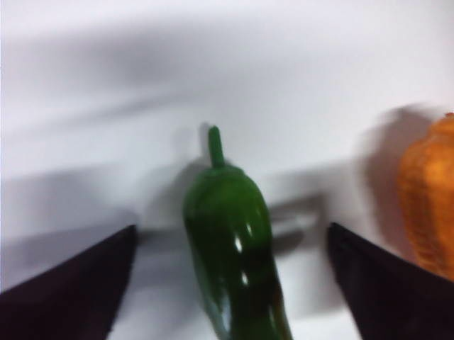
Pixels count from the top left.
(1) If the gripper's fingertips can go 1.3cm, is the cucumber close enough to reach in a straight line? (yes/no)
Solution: No
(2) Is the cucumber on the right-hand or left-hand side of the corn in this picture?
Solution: Left
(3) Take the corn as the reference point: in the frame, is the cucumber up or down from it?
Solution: Down
